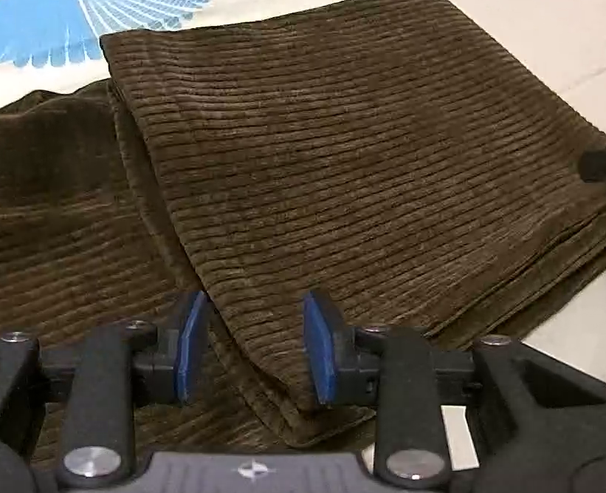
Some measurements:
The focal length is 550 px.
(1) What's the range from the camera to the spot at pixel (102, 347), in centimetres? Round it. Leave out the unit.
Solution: 9
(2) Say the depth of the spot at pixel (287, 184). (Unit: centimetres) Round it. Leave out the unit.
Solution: 27
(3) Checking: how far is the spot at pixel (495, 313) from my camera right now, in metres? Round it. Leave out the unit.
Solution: 0.26
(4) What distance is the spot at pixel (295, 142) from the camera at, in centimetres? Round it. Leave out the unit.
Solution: 28
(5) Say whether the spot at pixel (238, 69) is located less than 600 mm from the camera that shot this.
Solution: Yes
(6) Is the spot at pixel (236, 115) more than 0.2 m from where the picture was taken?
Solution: Yes
